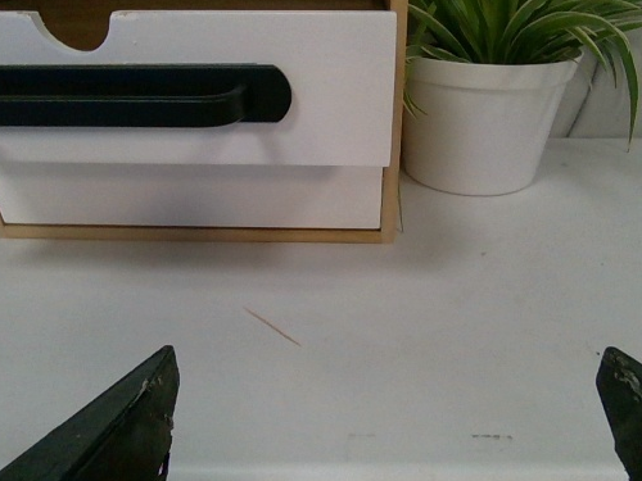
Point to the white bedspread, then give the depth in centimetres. Can't see any white bedspread.
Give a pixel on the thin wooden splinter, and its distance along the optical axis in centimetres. (272, 326), 34.7 cm
